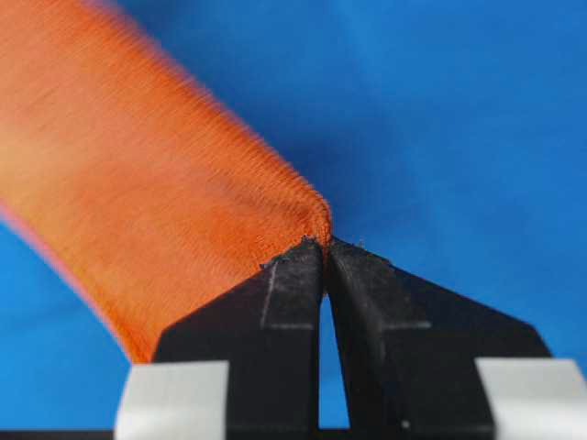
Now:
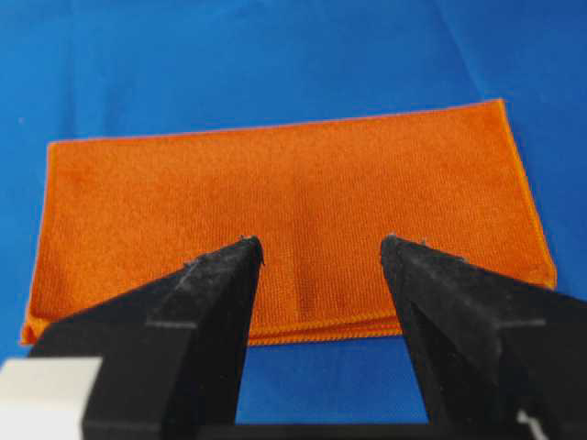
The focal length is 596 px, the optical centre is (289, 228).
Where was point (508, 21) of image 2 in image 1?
out of view
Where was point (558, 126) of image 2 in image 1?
[429, 43]
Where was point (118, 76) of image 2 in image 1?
out of view
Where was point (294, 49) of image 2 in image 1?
out of view
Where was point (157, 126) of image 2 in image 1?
out of view
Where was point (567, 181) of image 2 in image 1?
[443, 118]
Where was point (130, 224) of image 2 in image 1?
out of view
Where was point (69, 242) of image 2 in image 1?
out of view
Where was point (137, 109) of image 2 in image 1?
out of view
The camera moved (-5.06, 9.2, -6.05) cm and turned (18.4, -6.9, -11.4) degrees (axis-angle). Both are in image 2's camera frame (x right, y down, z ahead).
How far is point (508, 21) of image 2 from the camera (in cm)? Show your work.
Same point in image 1: out of view, so can't triangulate
Depth by eye ≈ 44.6 cm
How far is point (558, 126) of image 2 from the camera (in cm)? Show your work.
Same point in image 1: (429, 43)
Lens distortion: small
Corrected for the turn = (429, 43) rotated by (-18.4, 6.9, 11.4) degrees = (516, 274)
Shift in y = 274 - 126 = 148 px
Pixels from centre = 274 - 228 = 46 px
Depth = (focal length × move down - pixels from centre × move ahead) / shift = (596 × 9.2 - 46 × (-6.05)) / 148 = (5483.2 - (-278.3)) / 148 = 5761.5 / 148 = 38.9 cm
